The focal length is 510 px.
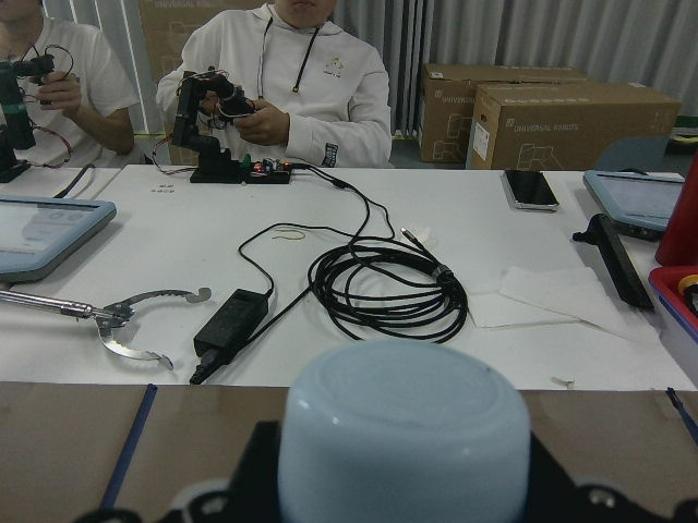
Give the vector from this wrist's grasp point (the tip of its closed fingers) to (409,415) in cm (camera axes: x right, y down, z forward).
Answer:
(0.0, -2.6, -5.5)

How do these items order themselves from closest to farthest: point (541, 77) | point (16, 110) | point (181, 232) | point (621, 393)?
point (621, 393)
point (181, 232)
point (16, 110)
point (541, 77)

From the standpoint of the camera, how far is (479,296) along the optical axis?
71.1 cm

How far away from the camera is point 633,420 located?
0.44 m

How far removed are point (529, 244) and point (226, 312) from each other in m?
0.50

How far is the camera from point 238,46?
128.0 centimetres

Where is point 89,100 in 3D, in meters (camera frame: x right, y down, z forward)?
(-0.695, -0.428, 1.346)

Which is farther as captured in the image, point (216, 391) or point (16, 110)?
point (16, 110)

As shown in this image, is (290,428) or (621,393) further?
(621,393)

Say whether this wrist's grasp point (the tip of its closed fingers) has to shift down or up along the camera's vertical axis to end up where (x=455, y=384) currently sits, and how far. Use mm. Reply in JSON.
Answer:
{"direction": "up", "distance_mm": 29}

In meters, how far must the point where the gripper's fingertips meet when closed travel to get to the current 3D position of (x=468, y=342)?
0.50

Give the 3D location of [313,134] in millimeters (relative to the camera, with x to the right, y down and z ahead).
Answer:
(-90, -305, 1216)

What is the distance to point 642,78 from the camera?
316.9 centimetres

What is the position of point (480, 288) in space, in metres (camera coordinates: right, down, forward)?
(0.185, 0.038, 0.728)

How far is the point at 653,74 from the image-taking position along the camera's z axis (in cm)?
315.2

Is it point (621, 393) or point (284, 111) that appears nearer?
point (621, 393)

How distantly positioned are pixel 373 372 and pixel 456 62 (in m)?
3.27

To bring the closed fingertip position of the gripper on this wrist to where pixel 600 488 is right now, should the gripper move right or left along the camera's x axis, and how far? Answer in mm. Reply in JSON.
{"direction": "right", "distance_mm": 42}

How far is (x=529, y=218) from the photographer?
2.974ft

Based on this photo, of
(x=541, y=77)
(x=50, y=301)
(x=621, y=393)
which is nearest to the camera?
(x=621, y=393)

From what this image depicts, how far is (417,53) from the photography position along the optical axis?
9.993ft

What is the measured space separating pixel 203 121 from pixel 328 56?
38.3 cm

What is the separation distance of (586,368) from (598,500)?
0.55m

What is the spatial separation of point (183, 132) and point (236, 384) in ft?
2.02

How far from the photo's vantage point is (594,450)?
418 millimetres

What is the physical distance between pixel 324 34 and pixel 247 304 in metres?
0.91

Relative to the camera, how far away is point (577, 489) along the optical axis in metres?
0.11
